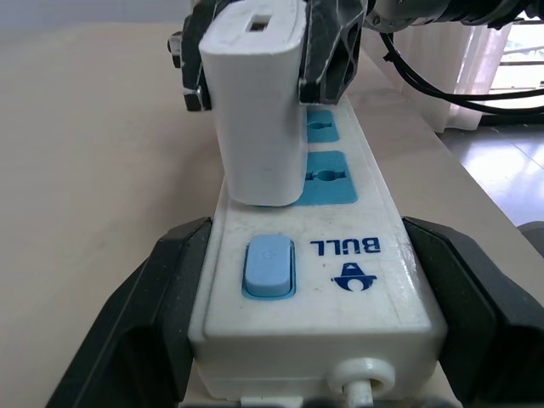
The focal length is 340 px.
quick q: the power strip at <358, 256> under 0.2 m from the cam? Yep
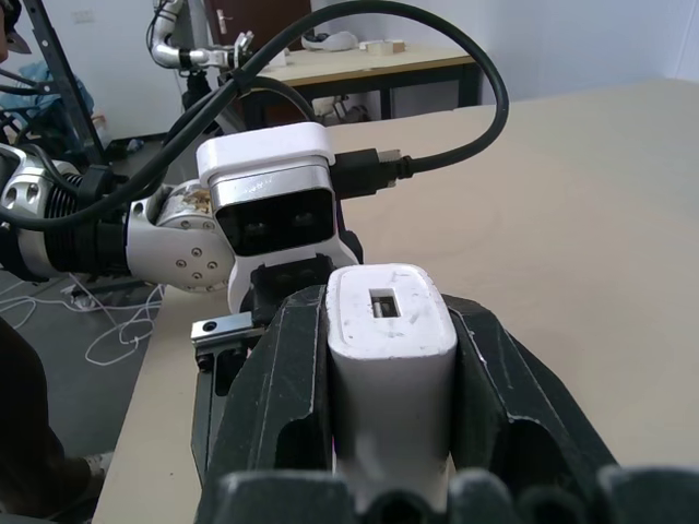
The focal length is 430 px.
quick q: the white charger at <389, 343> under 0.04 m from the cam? Nope
